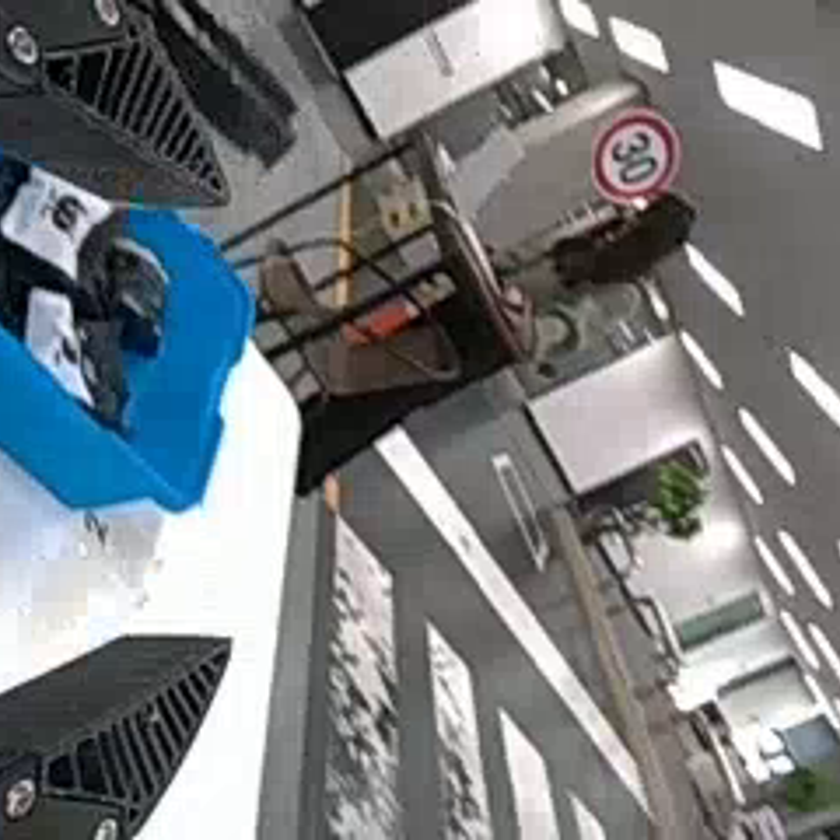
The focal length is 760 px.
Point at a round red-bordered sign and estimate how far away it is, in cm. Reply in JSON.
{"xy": [635, 155], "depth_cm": 360.3}
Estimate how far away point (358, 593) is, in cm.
277.4
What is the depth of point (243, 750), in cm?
52.5
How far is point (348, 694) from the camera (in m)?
2.350
